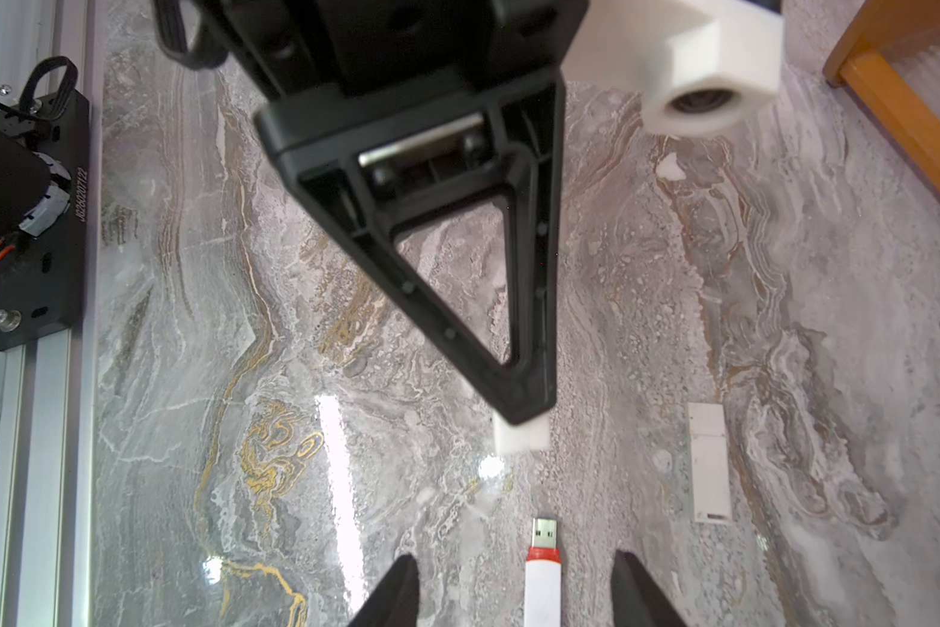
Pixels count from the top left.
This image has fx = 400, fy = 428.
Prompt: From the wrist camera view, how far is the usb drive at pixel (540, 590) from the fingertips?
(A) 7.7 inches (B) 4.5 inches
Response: (B)

